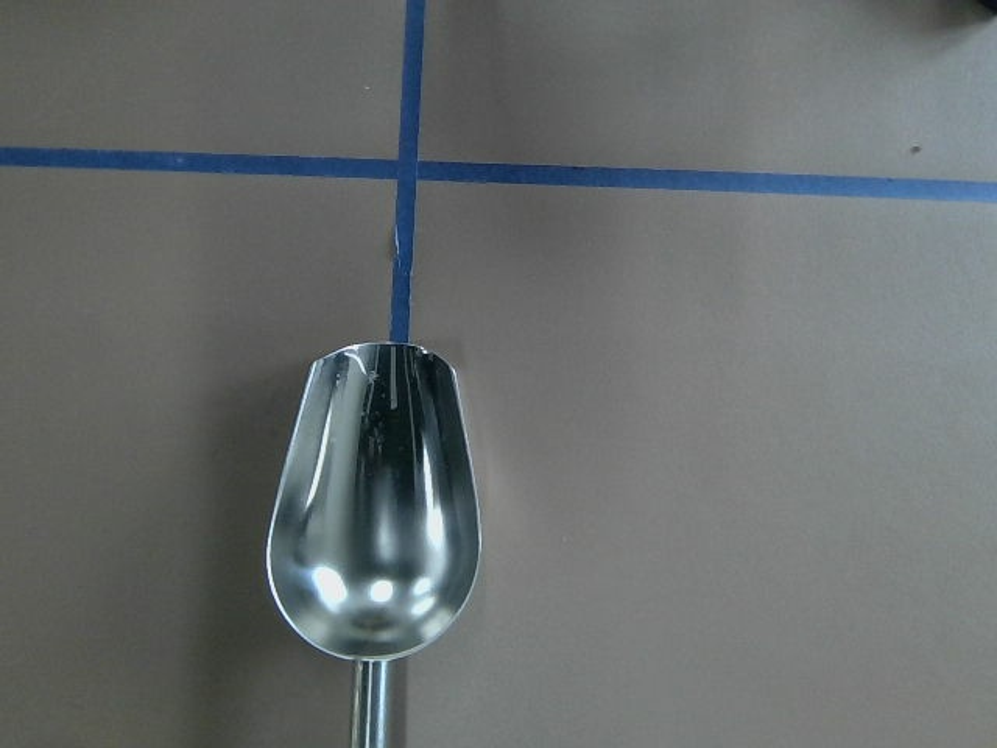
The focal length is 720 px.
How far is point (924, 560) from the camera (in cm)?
36.9
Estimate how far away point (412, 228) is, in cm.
37.4
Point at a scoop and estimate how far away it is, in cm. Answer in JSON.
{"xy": [376, 529], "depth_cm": 34.2}
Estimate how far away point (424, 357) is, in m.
0.362
